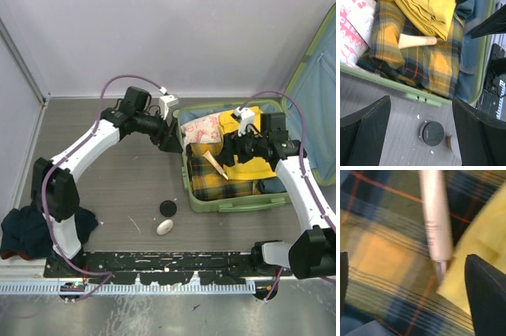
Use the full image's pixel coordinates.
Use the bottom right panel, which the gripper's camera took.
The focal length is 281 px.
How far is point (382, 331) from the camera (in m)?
0.281
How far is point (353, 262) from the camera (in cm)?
25.6
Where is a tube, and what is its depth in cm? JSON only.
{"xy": [435, 204], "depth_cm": 23.9}
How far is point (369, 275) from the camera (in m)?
0.256
